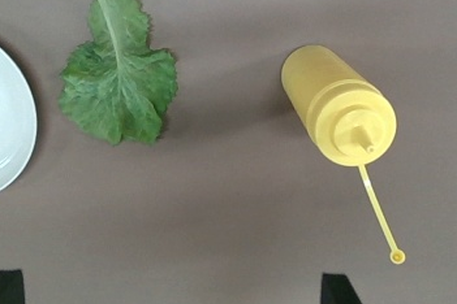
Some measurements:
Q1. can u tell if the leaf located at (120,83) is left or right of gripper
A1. Left for the leaf located at (120,83).

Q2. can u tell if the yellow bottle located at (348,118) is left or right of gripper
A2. Right for the yellow bottle located at (348,118).

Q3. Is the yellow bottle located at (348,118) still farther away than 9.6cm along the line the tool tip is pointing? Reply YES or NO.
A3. YES.

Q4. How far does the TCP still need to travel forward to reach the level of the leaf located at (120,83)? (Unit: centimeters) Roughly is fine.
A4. Approximately 35cm.

